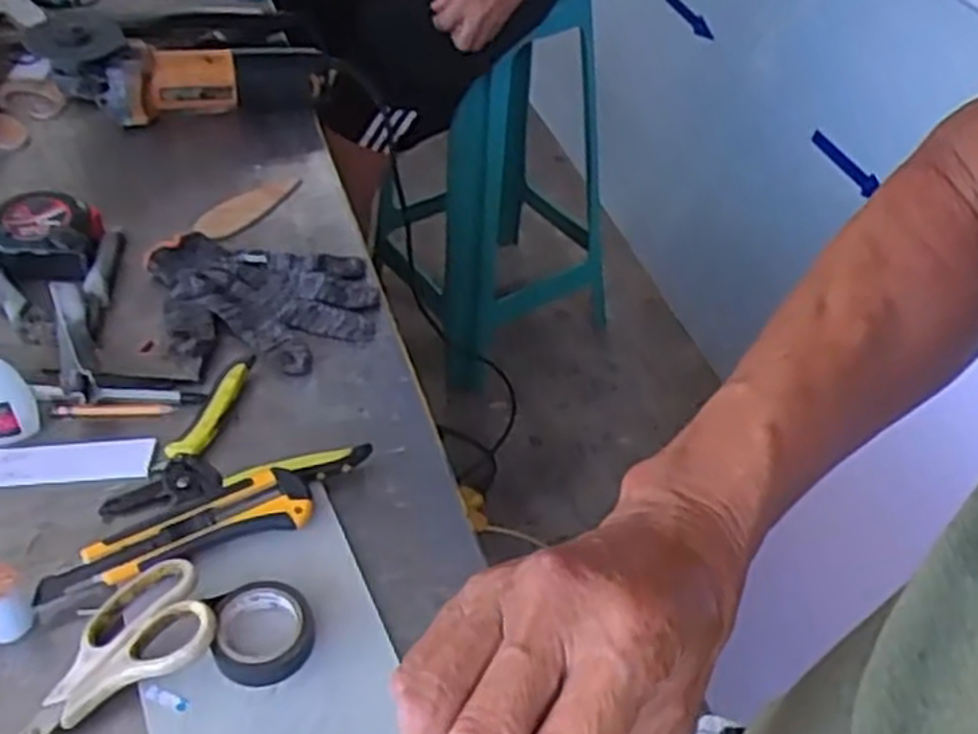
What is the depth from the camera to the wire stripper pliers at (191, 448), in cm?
63.5
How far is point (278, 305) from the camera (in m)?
0.74
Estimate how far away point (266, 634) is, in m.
0.53
